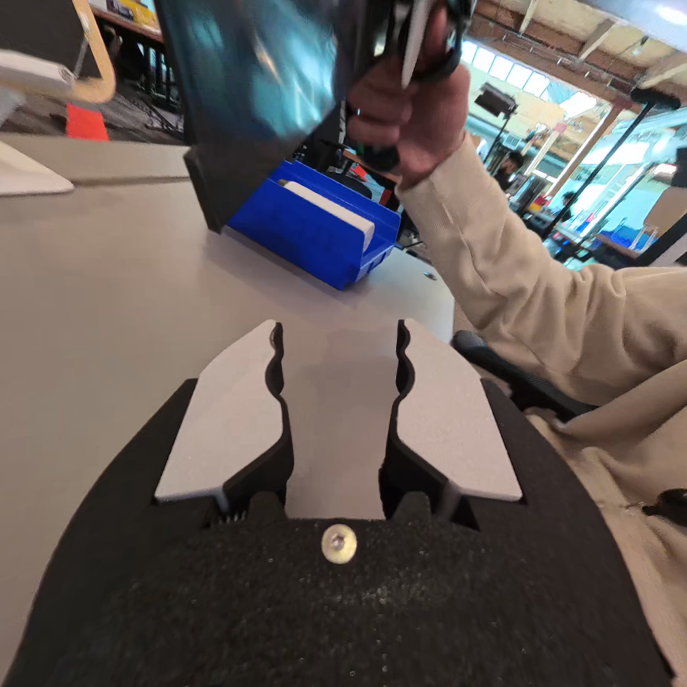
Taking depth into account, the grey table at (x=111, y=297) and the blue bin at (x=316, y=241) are 259 millimeters apart.
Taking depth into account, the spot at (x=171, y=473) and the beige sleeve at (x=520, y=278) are 368 millimeters apart.
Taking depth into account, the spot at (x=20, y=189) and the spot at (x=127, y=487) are 492 millimeters apart.
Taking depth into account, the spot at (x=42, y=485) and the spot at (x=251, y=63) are 228 millimeters apart.
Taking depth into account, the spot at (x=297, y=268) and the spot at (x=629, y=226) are 3480 millimeters apart.
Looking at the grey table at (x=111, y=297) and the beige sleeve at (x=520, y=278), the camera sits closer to the grey table.
